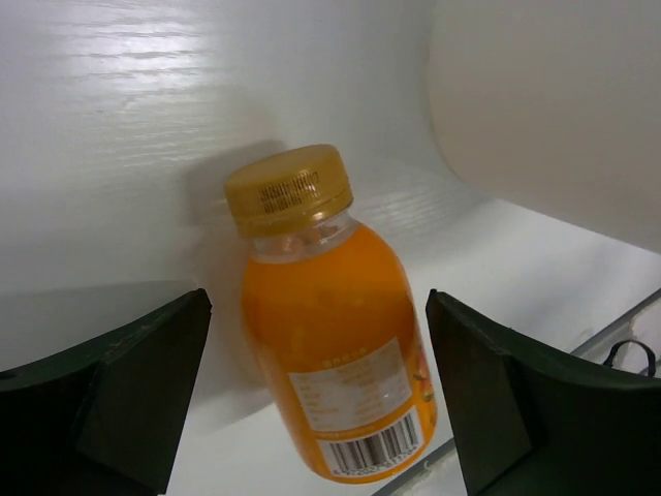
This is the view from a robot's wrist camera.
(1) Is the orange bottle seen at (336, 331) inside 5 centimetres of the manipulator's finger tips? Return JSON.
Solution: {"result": true}
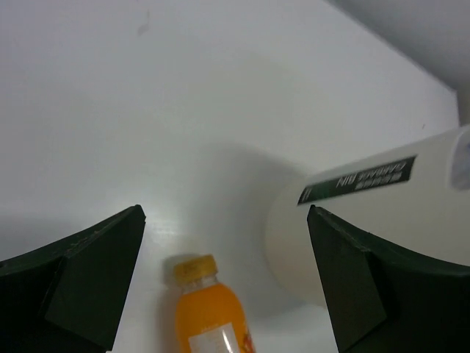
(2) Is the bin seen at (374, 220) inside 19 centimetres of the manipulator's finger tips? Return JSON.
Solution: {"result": true}
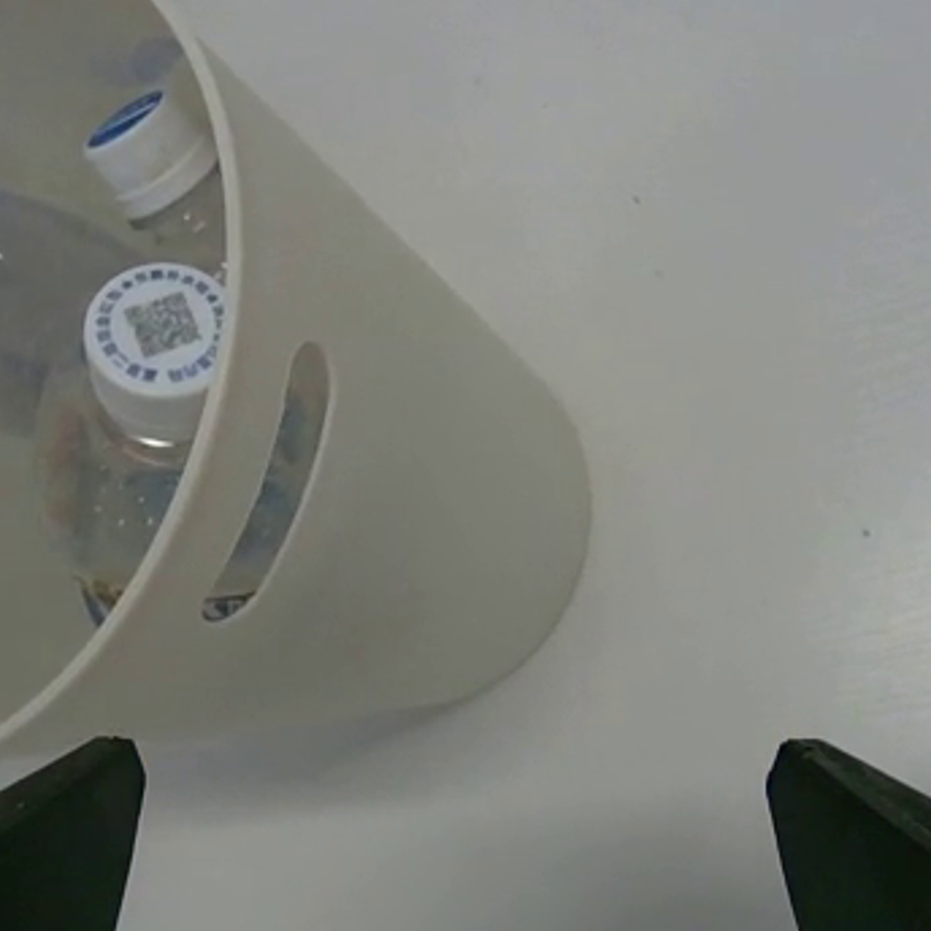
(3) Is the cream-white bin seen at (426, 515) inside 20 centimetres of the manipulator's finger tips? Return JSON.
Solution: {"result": true}
